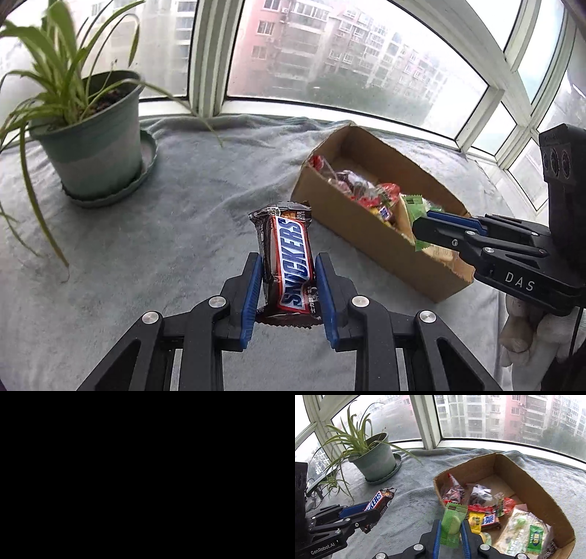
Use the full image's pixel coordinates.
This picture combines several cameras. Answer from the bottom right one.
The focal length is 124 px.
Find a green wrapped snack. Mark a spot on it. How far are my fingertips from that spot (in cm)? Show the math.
Where the fingertips would meet: at (450, 526), depth ~ 12.9 cm
Green wrapped snack: at (452, 524), depth ~ 12.1 cm
Ahead = object depth - fingertip depth = 12.1 - 12.9 = -0.8 cm
Right of the fingertips ~ 0.1 cm
Down from the fingertips ~ -0.5 cm
Straight-line distance = sqrt(ahead**2 + right**2 + down**2) = sqrt((-0.8)**2 + 0.1**2 + (-0.5)**2) = 0.9 cm
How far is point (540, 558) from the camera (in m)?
0.13
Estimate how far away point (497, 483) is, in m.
0.28
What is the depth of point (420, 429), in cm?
33.6
